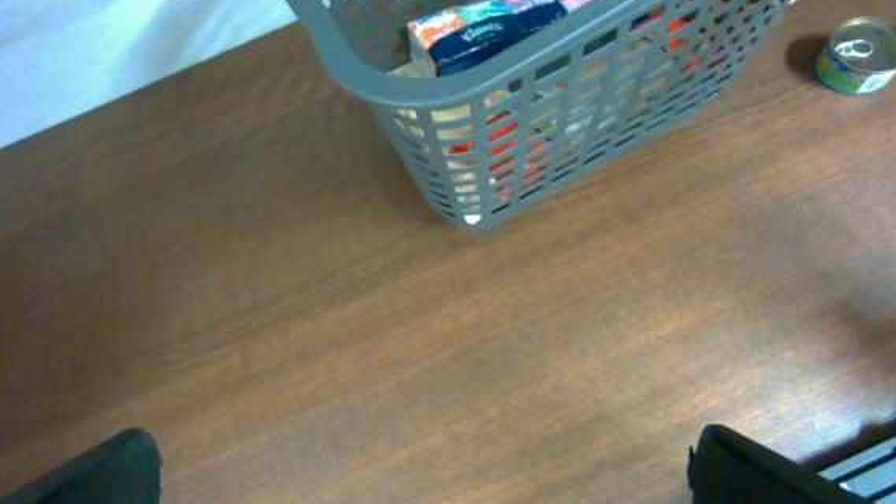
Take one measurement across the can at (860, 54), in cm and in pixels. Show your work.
Actual size ≈ 7.0 cm
Edge pixels: (833, 37), (893, 76)
Apparent size = √((893 − 833)² + (76 − 37)²) = 72 px
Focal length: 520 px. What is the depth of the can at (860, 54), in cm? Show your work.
Depth = focal length × actual size / apparent size = 520 × 7.0 / 72 = 50.6 cm
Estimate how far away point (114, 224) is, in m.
0.620
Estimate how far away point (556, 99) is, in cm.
36.1
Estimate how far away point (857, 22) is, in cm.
54.3
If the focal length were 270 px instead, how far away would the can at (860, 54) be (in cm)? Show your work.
Depth = focal length × actual size / apparent size = 270 × 7.0 / 72 = 26.2 cm
